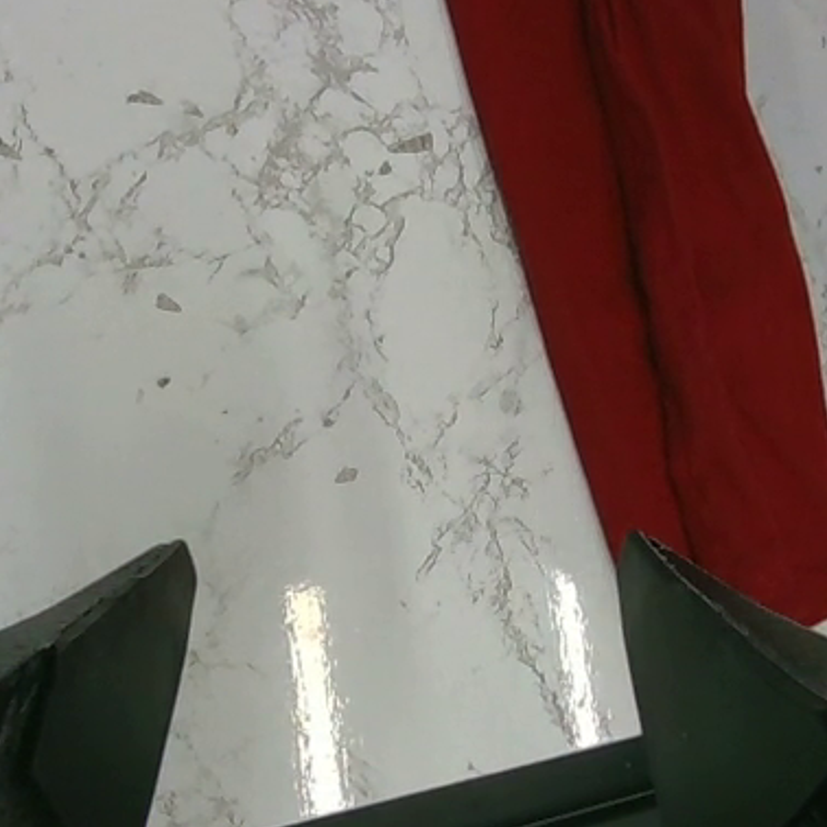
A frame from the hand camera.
Along the approach direction, how far must the gripper still advance to reach the red cloth located at (600,33)? Report lengths in m. Return JSON.

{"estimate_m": 0.388}

Lateral shift needed to align the end effector with the red cloth located at (600,33)? Report lengths in m. Return JSON. Positive means right.

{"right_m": 0.105}

